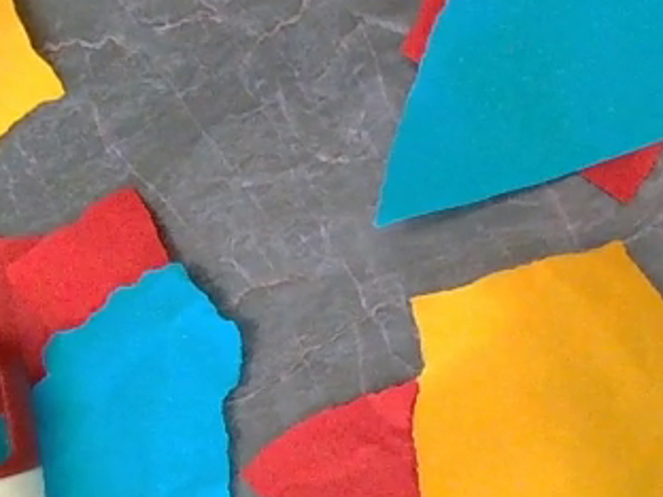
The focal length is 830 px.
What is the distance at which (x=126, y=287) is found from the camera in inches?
7.64

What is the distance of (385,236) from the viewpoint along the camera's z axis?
177 mm

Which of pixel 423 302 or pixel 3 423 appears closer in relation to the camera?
pixel 423 302

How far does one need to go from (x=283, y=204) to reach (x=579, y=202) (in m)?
0.063

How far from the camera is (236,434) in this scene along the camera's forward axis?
18.6 cm

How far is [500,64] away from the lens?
169 mm

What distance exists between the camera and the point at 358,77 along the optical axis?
18.1 centimetres

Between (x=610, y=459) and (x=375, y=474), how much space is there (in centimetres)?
4.9

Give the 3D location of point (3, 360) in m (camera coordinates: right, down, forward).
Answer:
(-0.072, 0.025, 0.193)

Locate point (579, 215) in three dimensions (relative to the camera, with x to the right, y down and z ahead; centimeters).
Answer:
(5.1, -0.7, 16.6)

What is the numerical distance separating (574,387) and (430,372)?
1.18 inches

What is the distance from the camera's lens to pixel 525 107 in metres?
0.167

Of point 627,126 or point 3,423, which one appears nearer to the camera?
point 627,126

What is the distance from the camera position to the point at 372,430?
17.5 centimetres

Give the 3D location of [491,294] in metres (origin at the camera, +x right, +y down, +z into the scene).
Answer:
(0.033, 0.009, 0.168)

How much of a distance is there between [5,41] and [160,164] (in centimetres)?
4.8

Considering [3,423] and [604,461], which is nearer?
[604,461]

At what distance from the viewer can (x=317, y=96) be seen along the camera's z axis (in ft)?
0.602

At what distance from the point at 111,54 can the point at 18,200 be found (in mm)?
41

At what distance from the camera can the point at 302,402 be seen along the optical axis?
0.182 meters
